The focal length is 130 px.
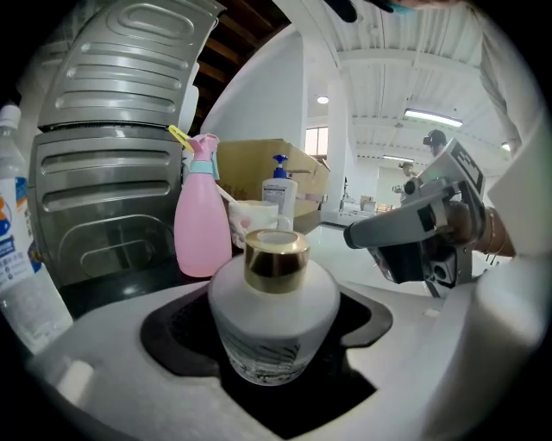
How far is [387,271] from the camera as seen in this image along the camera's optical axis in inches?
4.75

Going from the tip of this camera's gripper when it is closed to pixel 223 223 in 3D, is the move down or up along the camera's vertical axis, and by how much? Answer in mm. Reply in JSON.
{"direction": "up", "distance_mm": 47}

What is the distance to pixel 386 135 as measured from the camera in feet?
8.926

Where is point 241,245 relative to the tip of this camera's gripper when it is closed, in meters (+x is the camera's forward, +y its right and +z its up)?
(0.128, -0.073, 0.004)

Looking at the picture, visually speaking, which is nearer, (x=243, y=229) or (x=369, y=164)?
(x=243, y=229)

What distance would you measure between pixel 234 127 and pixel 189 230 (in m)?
1.605

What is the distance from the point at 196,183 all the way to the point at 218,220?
0.184 feet

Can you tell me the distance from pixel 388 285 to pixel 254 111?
1.562 meters

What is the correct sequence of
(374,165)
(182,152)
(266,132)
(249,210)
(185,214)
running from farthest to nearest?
(374,165)
(266,132)
(182,152)
(249,210)
(185,214)

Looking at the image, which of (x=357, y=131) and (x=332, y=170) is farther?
(x=357, y=131)

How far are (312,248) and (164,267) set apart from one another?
28.9 cm

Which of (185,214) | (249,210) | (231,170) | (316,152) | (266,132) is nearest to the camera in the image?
(185,214)

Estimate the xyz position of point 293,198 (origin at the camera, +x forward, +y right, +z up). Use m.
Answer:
(0.305, 0.041, 0.048)

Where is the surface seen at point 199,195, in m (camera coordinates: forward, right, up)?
(0.147, -0.096, 0.030)

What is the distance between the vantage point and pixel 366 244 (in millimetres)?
99

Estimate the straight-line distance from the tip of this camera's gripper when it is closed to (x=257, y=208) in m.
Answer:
0.135

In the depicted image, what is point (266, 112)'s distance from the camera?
1.016 m

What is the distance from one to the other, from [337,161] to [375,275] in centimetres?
169.5

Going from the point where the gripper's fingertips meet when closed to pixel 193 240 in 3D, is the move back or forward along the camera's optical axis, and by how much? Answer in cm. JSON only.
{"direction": "forward", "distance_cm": 3.3}

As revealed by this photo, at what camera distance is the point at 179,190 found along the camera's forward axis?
38.5 centimetres

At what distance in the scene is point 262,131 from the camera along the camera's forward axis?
42.40 inches

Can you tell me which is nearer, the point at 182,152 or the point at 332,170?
the point at 182,152

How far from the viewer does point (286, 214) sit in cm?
30.6

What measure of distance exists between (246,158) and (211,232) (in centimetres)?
38.5

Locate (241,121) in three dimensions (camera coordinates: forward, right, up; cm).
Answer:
(120.2, -38.6, 107.5)

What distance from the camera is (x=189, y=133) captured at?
5.071 feet

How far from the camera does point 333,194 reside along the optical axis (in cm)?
162.3
